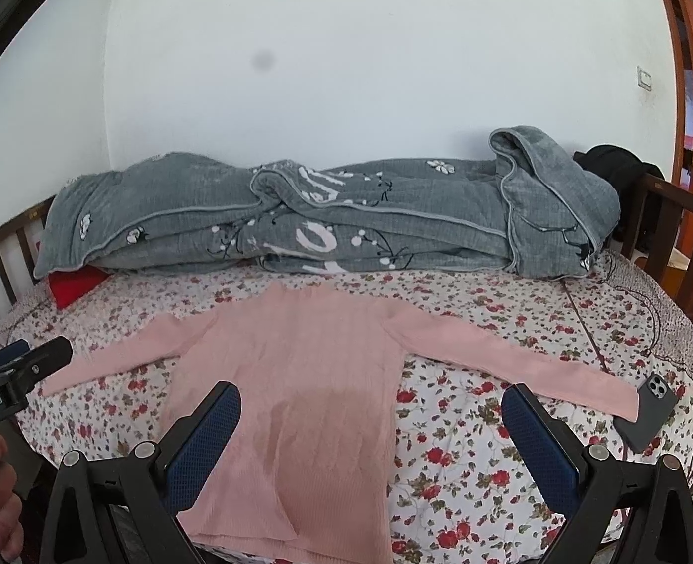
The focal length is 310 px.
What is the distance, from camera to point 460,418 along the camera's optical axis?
0.32m

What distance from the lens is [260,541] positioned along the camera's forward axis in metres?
0.23

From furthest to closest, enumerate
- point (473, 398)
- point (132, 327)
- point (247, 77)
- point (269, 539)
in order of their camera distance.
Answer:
point (247, 77), point (132, 327), point (473, 398), point (269, 539)

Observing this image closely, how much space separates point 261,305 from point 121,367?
0.31 metres

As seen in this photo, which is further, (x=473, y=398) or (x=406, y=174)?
(x=406, y=174)

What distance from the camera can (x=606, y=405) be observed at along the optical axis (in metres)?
0.28

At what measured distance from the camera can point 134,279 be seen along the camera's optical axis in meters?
0.79

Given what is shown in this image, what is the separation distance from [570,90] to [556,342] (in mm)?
926

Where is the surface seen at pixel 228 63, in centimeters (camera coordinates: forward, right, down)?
(80.6, -42.3, -75.3)

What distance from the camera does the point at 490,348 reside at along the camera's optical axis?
0.42 m

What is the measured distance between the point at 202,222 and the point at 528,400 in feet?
2.55

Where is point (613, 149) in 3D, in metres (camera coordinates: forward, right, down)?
(0.553, 0.731, -0.389)

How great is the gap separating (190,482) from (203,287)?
0.72 metres

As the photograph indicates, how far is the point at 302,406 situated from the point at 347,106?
2.848ft

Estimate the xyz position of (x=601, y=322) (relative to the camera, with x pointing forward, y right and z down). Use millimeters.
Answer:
(454, 509, 74)

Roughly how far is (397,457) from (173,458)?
29.5cm

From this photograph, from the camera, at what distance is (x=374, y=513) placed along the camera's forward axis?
24.6 centimetres

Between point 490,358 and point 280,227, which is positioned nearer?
point 490,358

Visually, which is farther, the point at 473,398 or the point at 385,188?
the point at 385,188

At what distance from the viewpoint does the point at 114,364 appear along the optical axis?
44.8 cm

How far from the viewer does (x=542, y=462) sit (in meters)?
0.07

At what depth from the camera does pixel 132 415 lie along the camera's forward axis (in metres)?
0.35

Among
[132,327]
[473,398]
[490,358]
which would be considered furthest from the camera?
[132,327]
